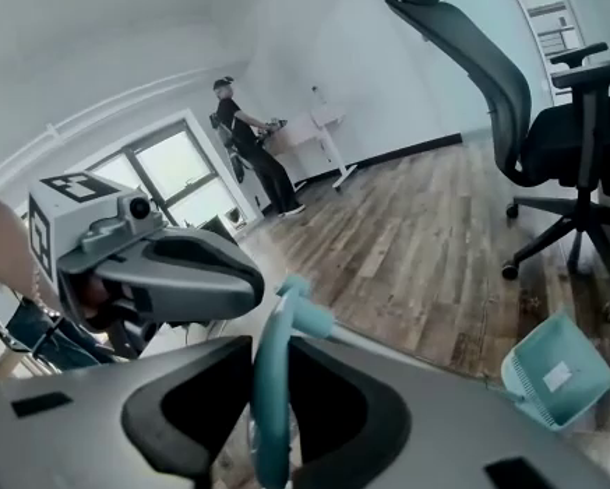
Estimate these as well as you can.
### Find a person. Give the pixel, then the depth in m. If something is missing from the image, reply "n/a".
(249, 146), 2.06 metres

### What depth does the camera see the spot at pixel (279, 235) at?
Estimated at 2.13 metres.

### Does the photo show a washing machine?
no

